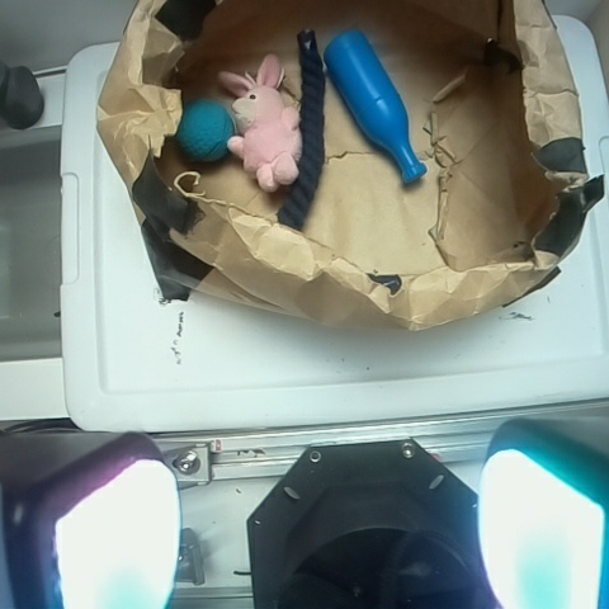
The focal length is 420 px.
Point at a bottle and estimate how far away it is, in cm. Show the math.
Pixel: (373, 100)
Opposite edges: (336, 37), (418, 178)
Apparent size = sqrt((418 - 336)^2 + (178 - 37)^2) = 163 px
Physical size ≈ 11.3 cm
Depth = focal length * physical size / apparent size = 420 * 11.3 / 163 = 29.1 cm
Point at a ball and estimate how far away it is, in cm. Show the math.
Pixel: (204, 130)
Opposite edges: (197, 160), (215, 100)
Apparent size = sqrt((215 - 197)^2 + (160 - 100)^2) = 63 px
Physical size ≈ 4.1 cm
Depth = focal length * physical size / apparent size = 420 * 4.1 / 63 = 27.3 cm
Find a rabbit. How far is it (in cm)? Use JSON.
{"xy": [264, 123], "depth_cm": 26.7}
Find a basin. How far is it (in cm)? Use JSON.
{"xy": [6, 254], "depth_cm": 31.9}
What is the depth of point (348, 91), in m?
0.284
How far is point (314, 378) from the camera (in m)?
0.295
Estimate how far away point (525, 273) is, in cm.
20.6
